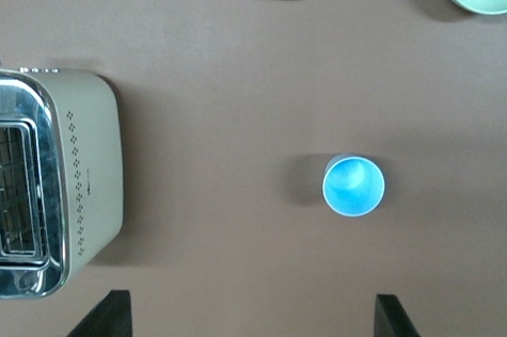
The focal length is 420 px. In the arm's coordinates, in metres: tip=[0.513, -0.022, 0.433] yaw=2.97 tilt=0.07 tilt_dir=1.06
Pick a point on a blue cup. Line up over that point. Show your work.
Blue cup: pixel (353, 187)
Spot straight below the gripper: (280, 156)
Gap right in the image ≈ 0.105 m
Gap up in the image ≈ -0.045 m
Image right, in the arm's axes = (cos(yaw), sin(yaw)) = (cos(2.97), sin(2.97)) = (-0.985, 0.171)
Image up, in the arm's axes = (-sin(yaw), cos(yaw)) = (-0.171, -0.985)
Move = gap right × image right + gap up × image up = 0.105 × (-0.985, 0.171) + (-0.045) × (-0.171, -0.985) = (-0.096, 0.062) m
New position = tip + move = (0.513, -0.022) + (-0.096, 0.062) = (0.417, 0.040) m
Distance to move = √((-0.096)² + 0.062²) = 0.114 m
Lined up before moving (within 0.02 m)? 0.114 ≥ 0.02, so no
